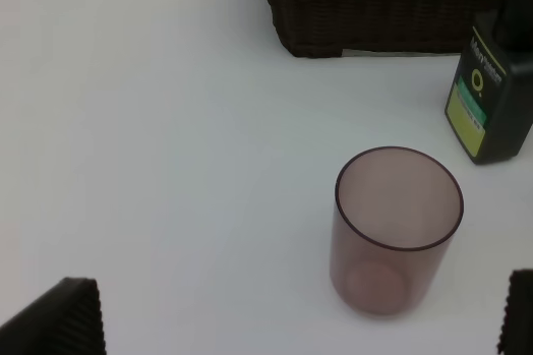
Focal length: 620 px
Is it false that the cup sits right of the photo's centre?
no
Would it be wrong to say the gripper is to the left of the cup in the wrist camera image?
no
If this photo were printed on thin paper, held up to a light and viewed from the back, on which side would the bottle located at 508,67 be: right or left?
left
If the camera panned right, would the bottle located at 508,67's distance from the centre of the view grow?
no
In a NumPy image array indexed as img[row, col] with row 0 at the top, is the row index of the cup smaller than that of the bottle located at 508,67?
no
